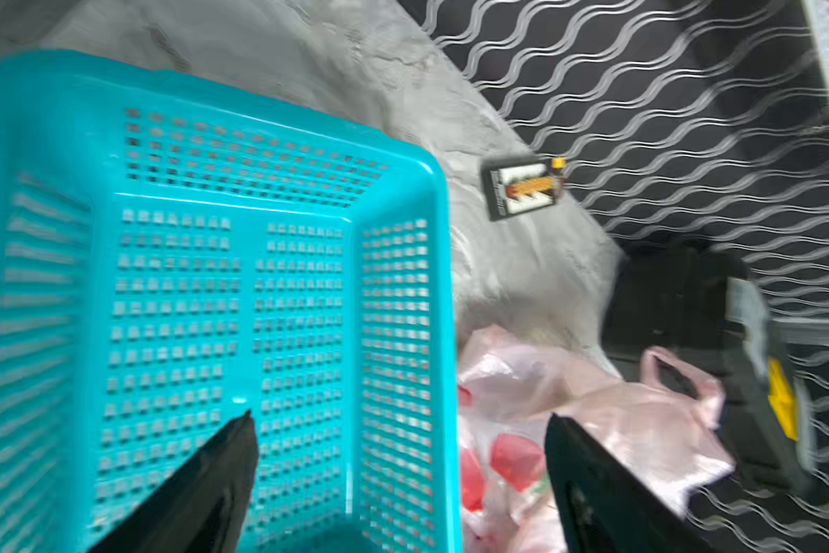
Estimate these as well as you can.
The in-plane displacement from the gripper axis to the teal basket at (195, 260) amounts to 15.8 cm left and 4.7 cm down.
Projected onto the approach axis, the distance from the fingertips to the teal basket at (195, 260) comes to 17.0 cm.
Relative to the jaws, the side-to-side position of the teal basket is 15.8 cm left.
